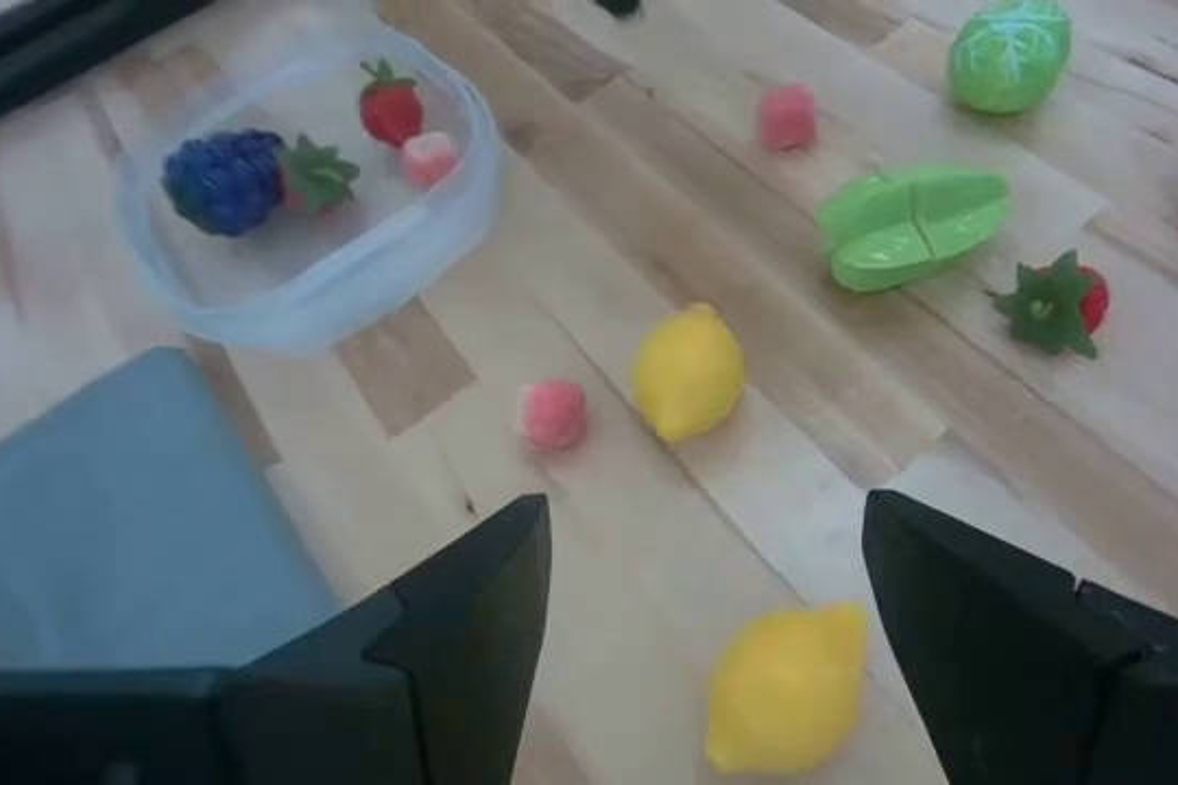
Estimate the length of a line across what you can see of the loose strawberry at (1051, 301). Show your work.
Real size ≈ 3.5 cm
Endpoints: (1039, 347), (1063, 256)
Apparent size = √((1063 - 1039)² + (347 - 256)²) = 94 px
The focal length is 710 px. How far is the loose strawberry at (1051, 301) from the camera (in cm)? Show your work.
Distance = focal length · real size / apparent size = 710 · 3.5 / 94 = 26.4 cm
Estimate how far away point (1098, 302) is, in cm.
25.7
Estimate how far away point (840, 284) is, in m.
0.308
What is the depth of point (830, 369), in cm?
29.0
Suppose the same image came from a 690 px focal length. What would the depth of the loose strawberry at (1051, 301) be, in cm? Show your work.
Distance = focal length · real size / apparent size = 690 · 3.5 / 94 = 25.7 cm
